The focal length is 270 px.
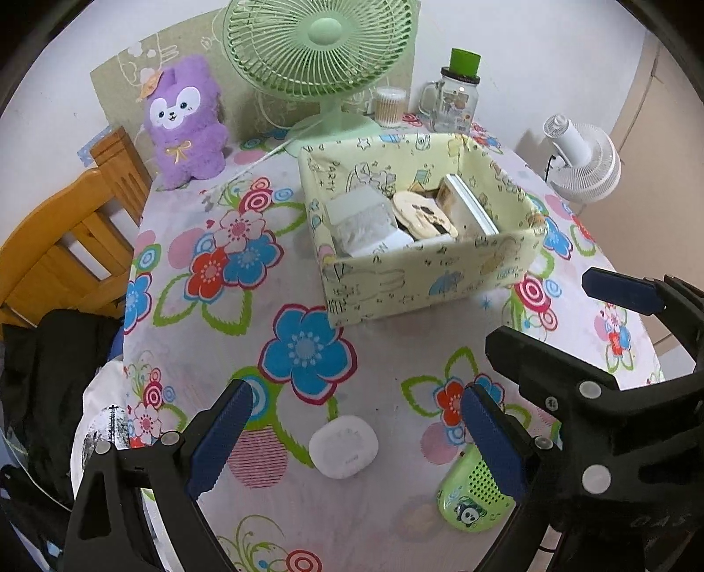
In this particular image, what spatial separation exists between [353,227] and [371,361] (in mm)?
117

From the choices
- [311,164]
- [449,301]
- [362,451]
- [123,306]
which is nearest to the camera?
[362,451]

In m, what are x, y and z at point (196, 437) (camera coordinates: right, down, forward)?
(-0.052, 0.043, 0.070)

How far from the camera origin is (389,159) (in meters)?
0.255

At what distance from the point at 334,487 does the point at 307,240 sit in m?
0.252

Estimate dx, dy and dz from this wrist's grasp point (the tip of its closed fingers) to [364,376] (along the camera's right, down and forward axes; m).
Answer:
(0.008, 0.025, 0.097)

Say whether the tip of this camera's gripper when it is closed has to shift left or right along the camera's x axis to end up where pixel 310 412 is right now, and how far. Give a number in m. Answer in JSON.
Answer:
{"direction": "left", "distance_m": 0.037}

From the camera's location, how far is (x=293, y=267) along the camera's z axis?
0.278 metres

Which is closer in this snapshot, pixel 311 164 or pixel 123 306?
pixel 311 164

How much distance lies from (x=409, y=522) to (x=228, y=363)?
0.215 metres

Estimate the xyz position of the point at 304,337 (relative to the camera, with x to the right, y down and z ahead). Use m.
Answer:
(-0.045, 0.027, 0.242)

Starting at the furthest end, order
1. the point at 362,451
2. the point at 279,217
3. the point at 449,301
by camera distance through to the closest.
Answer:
the point at 279,217, the point at 449,301, the point at 362,451

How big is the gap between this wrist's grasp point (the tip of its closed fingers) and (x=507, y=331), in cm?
7.6

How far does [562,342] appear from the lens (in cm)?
24.0

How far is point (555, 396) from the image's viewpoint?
0.190 feet

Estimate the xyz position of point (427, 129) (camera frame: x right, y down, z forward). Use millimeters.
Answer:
(146, -354, 440)

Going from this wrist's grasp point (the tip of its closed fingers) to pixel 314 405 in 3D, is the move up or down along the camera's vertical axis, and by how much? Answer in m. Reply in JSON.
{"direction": "down", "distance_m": 0.048}

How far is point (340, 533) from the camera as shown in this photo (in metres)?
0.164

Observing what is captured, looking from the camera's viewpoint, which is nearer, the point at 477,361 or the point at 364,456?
the point at 364,456

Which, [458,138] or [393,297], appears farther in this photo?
[458,138]

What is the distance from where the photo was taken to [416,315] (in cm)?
25.4

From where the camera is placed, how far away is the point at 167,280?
272 millimetres

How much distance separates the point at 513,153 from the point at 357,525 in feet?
2.144

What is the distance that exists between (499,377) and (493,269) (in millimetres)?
102

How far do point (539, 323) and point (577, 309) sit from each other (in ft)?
0.268

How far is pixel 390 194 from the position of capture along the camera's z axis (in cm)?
29.6

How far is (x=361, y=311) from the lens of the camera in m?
0.221
